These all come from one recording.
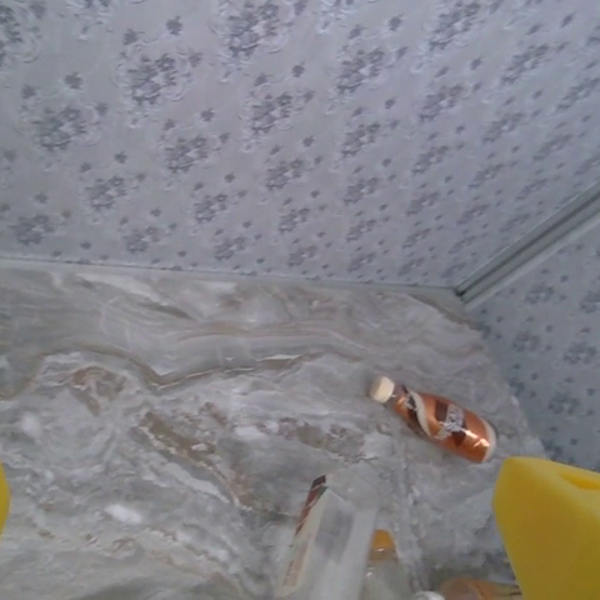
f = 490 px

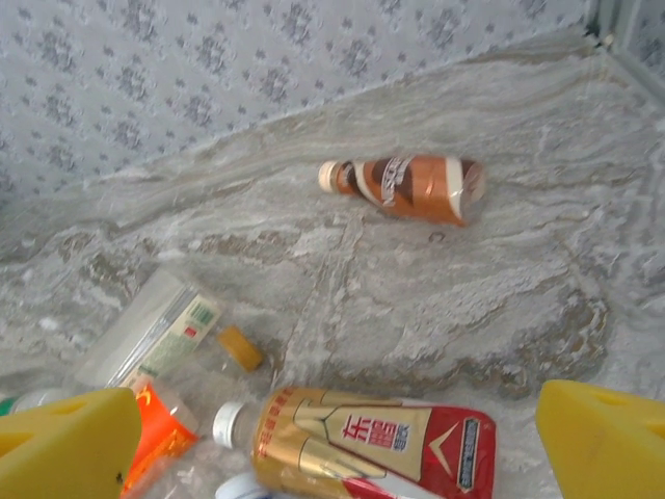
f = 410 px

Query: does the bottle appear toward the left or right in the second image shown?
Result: Right.
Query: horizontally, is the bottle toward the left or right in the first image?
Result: Right.
